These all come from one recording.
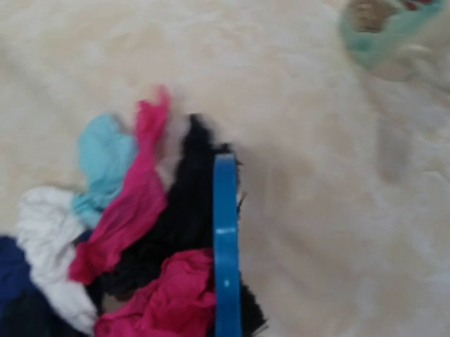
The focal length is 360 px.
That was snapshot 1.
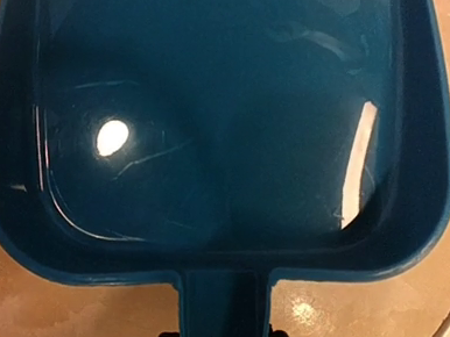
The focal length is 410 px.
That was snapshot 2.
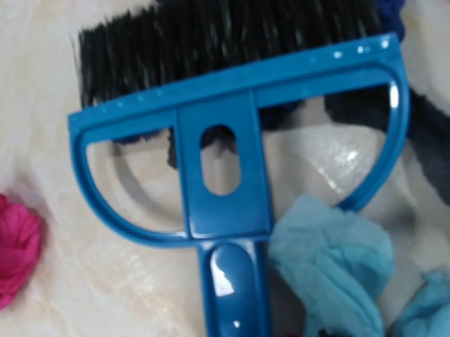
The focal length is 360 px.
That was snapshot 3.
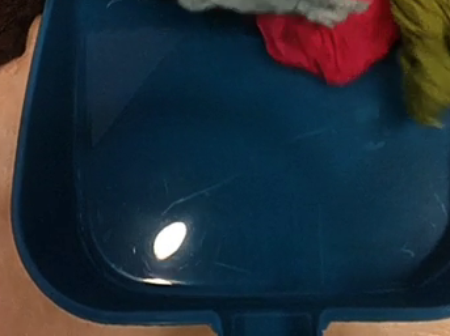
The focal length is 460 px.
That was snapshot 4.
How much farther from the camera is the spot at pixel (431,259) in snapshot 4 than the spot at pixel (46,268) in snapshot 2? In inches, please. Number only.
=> 1.2
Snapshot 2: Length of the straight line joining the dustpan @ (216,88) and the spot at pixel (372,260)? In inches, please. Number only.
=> 2.3
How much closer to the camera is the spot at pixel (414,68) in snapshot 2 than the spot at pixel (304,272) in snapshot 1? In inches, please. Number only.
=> 3.8
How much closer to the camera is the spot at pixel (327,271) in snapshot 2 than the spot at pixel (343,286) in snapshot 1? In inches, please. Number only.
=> 4.7
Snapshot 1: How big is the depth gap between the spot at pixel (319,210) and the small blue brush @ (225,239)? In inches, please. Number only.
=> 4.0
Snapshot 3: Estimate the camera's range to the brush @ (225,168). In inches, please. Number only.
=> 4.7
